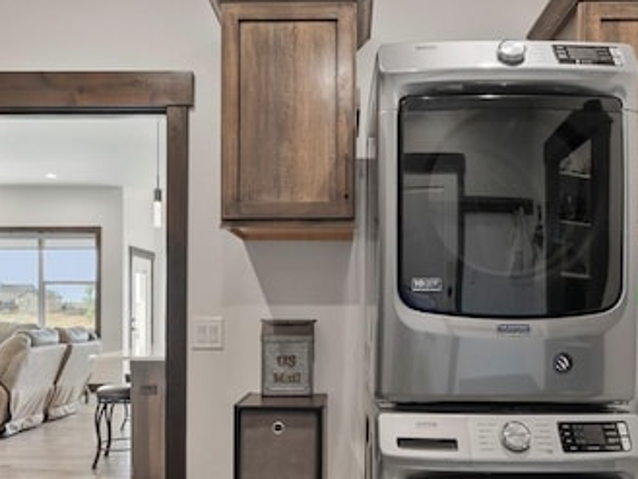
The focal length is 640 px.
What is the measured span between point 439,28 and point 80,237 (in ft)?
23.6

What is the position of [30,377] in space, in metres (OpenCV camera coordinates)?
(-2.76, 1.33, 6.07)

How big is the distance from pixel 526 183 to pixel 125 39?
1.77 m

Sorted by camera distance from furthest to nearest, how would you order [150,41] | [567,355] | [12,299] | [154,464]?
1. [12,299]
2. [154,464]
3. [150,41]
4. [567,355]

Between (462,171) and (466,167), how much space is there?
0.05 feet

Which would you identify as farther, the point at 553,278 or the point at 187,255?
the point at 187,255

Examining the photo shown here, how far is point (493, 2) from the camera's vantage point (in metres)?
2.59

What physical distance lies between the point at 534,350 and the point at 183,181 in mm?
1555

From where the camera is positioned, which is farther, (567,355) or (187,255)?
(187,255)

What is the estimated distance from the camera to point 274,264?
2.51 metres

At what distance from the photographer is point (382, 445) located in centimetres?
152

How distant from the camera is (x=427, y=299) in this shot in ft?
5.23

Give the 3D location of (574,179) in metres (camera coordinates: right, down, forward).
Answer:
(0.65, -0.15, 1.61)

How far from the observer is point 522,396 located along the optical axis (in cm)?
158

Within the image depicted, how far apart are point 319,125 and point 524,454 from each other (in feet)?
3.89

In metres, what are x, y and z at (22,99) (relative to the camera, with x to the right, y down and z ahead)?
(-1.17, -0.54, 2.61)

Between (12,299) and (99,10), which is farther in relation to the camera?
(12,299)

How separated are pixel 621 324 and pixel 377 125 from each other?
0.81 m

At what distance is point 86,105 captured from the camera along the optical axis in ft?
8.57

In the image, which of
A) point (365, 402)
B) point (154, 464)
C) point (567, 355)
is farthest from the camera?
point (154, 464)

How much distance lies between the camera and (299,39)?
213cm

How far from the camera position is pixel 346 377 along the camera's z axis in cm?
245

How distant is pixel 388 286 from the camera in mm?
1601
